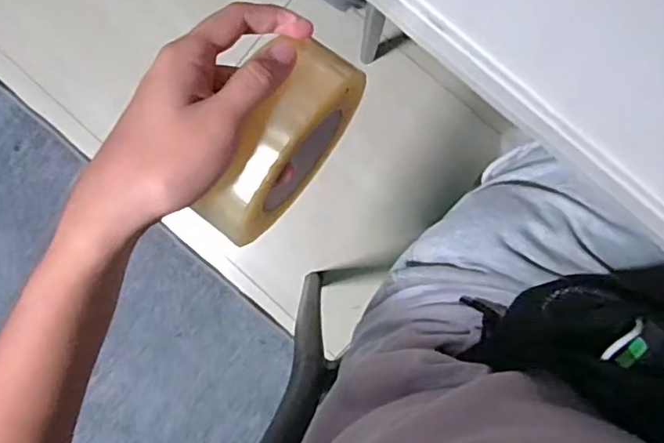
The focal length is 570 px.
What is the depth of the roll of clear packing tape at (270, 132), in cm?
34.5
